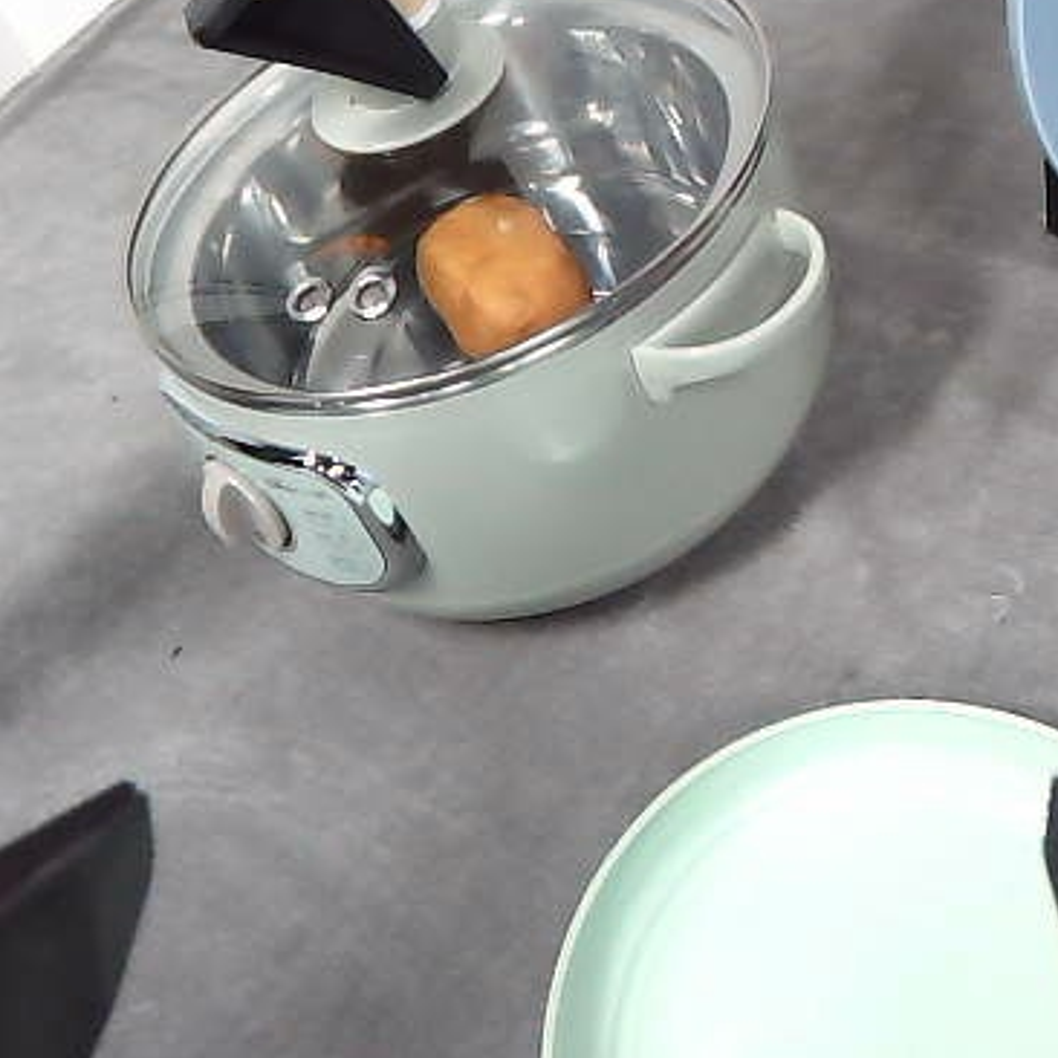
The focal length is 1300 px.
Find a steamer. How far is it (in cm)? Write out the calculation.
Location: (579, 481)
Endpoints: (162, 390), (786, 207)
Size in the image = sqrt((786 - 162)**2 + (390 - 207)**2) = 650 px
Physical size ~ 22.2 cm
Depth = focal length * physical size / size in the image = 1300 * 22.2 / 650 = 44.4 cm
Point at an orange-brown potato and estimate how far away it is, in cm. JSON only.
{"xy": [501, 270], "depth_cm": 48.1}
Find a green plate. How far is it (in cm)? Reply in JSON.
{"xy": [865, 972], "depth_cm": 37.8}
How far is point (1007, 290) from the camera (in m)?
0.54
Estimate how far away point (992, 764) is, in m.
0.40
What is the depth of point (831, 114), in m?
0.64
